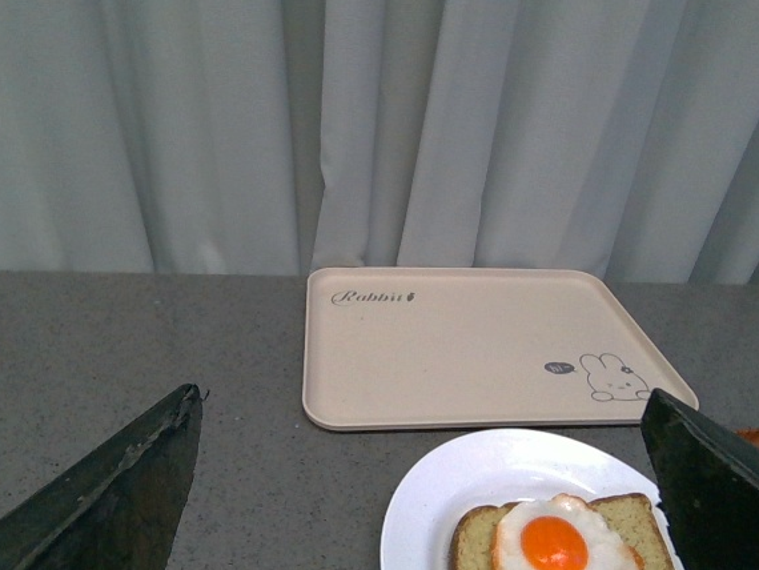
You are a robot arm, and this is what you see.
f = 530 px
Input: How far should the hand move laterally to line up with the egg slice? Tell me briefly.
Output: 10.9 cm right.
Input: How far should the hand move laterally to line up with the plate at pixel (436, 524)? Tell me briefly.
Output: 3.7 cm right.
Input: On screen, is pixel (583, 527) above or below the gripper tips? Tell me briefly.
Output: Pixel (583, 527) appears below the gripper tips in the image.
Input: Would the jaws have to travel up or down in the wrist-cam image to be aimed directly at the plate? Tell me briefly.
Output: It's down.
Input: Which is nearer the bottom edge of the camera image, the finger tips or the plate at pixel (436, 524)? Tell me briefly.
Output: The plate at pixel (436, 524) is closer to the bottom edge than the finger tips.
